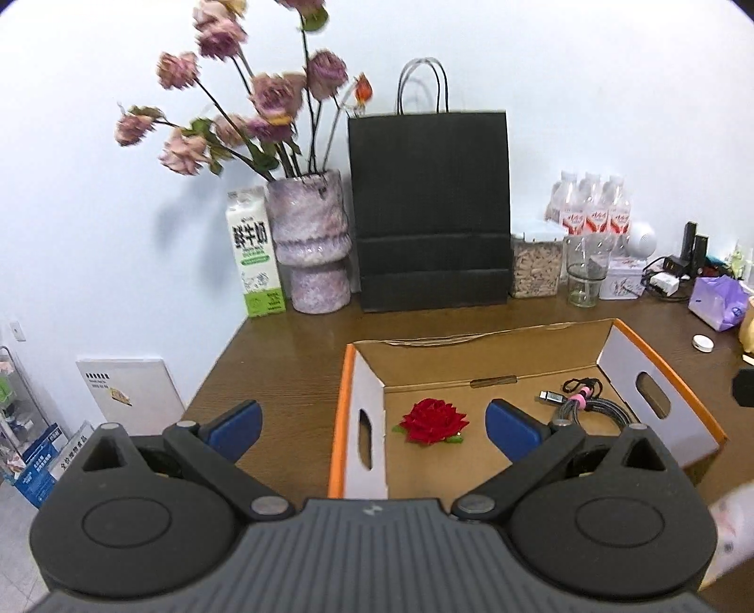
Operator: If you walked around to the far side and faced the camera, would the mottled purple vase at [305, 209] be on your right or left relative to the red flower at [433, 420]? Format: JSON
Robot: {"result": "right"}
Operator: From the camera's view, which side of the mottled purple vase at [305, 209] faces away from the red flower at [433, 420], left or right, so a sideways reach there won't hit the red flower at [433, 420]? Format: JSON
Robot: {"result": "left"}
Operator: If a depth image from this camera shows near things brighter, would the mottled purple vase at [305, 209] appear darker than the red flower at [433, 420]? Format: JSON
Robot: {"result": "yes"}
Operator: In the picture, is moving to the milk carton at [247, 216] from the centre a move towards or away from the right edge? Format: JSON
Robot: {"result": "away from"}
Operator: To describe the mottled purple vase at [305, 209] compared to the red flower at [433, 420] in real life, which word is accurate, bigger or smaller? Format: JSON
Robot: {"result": "bigger"}
